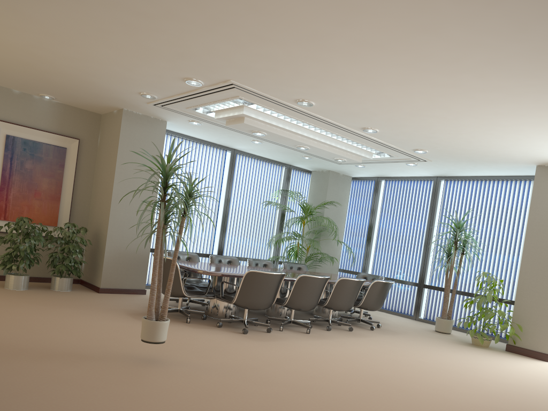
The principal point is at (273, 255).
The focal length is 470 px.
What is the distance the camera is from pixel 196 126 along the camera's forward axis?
27.1 feet

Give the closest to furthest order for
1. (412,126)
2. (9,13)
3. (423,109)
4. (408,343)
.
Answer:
1. (9,13)
2. (423,109)
3. (412,126)
4. (408,343)

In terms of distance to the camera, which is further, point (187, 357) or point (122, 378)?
point (187, 357)

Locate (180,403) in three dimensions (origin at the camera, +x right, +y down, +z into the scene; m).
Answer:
(-0.69, 1.08, 3.46)

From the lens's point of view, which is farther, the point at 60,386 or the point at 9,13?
the point at 9,13

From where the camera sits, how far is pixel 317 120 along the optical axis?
21.9 feet

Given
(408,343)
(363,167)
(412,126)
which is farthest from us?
(363,167)

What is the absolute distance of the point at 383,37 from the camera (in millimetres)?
3863

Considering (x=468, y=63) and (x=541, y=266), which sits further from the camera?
(x=541, y=266)

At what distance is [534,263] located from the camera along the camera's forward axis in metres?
7.49

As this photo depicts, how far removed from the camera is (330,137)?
7644mm

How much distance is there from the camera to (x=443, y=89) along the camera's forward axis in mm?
4821

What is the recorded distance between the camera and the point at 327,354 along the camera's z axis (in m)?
5.70

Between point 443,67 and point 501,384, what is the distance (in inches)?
139

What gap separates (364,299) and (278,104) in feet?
11.4

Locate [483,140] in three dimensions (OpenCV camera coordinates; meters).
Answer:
(2.91, -1.60, 6.55)

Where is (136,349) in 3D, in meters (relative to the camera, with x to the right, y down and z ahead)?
(-1.38, 0.94, 4.71)

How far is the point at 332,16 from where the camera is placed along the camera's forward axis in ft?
11.9

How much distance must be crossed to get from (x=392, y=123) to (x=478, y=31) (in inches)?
111

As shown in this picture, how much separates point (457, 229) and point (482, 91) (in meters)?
4.01

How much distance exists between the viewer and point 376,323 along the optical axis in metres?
8.73

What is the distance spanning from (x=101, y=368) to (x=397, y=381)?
9.53ft

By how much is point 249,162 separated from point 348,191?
8.64 ft
